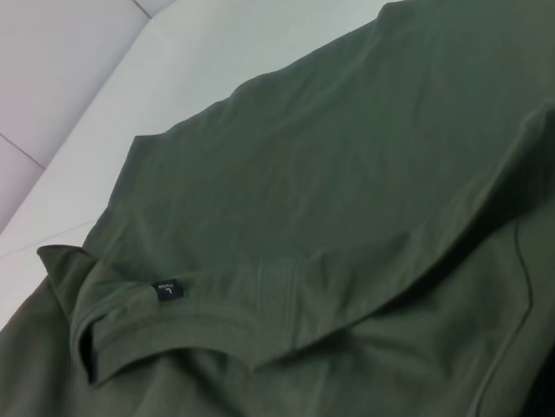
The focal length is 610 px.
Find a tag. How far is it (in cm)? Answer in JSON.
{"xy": [168, 288], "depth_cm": 44.3}
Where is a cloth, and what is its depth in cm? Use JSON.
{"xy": [388, 237], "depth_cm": 35.3}
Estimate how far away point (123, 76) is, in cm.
105.2
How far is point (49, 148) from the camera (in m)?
1.020
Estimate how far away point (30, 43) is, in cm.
104.1
